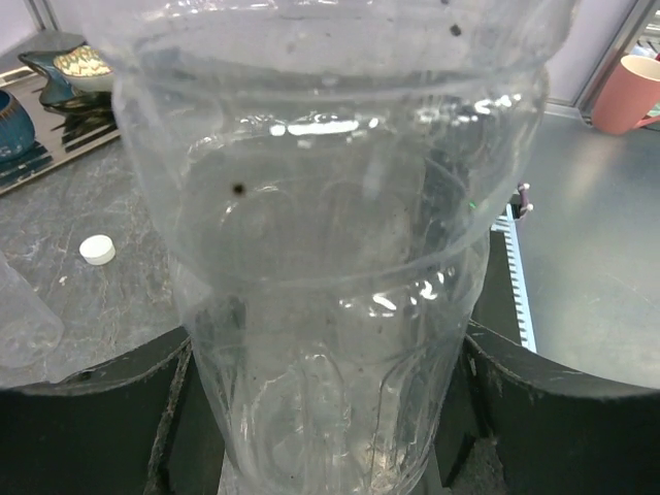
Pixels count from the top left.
Depth comparison of the surface at (x=177, y=430) and the surface at (x=589, y=285): the farther is the surface at (x=589, y=285).
The distance separating the surface at (x=80, y=94) and the surface at (x=335, y=435) is roughly 651 millimeters.
The surface at (x=335, y=435) has a depth from the camera of 96 millimeters.
The distance between the lens and the surface at (x=80, y=94) is 568 millimeters.
In this photo, of the surface at (x=609, y=105) and the surface at (x=157, y=428), the more distant one is the surface at (x=609, y=105).
From the viewpoint of this photo, the surface at (x=607, y=91) is 652 millimeters away.
The real-world distance between the surface at (x=607, y=91) and the surface at (x=177, y=430) is approximately 799 millimeters.
